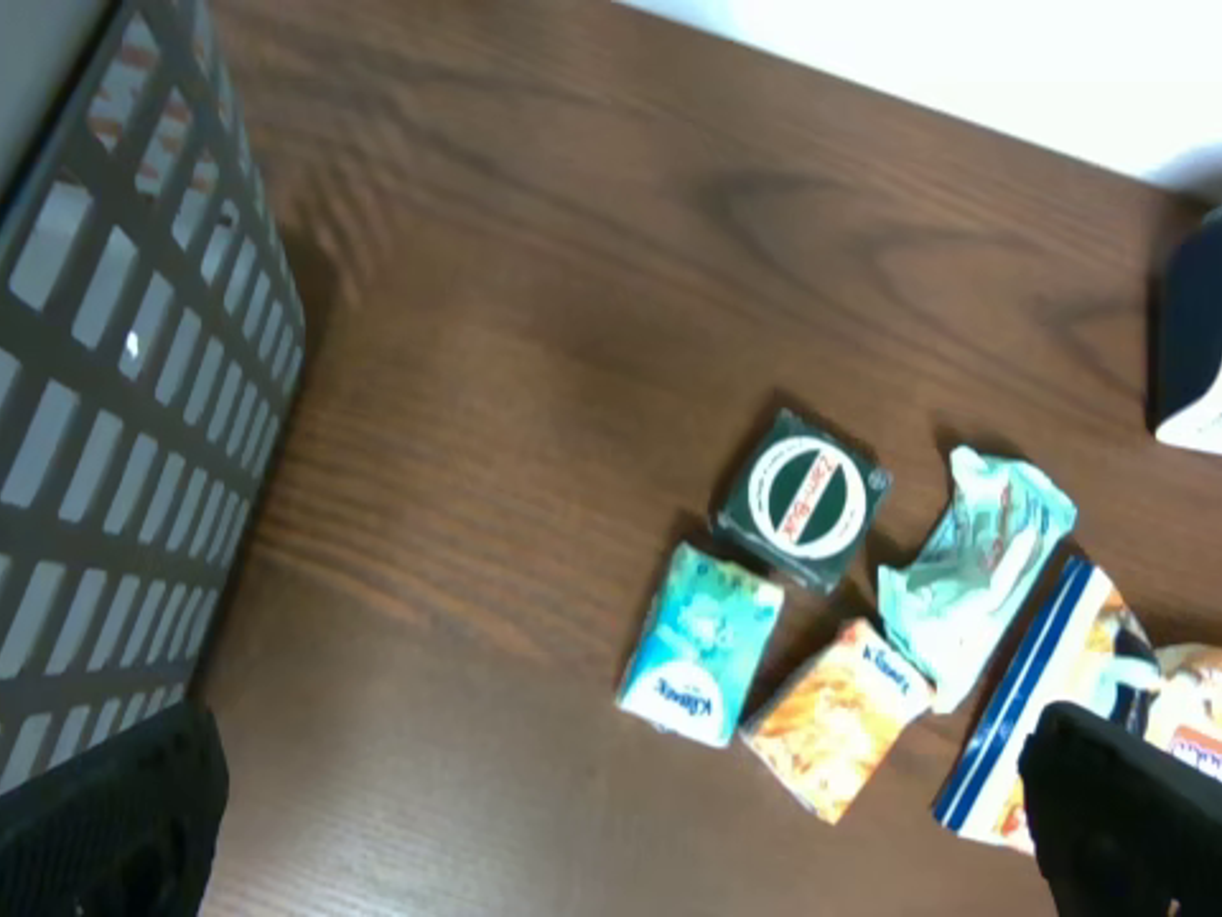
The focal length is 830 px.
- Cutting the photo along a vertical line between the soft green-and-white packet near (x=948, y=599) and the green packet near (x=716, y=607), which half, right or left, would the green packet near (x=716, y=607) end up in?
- Left
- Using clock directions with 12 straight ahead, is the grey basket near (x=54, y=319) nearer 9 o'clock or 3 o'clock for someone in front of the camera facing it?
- 3 o'clock
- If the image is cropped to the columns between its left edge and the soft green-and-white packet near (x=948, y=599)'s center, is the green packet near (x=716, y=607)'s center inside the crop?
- Yes
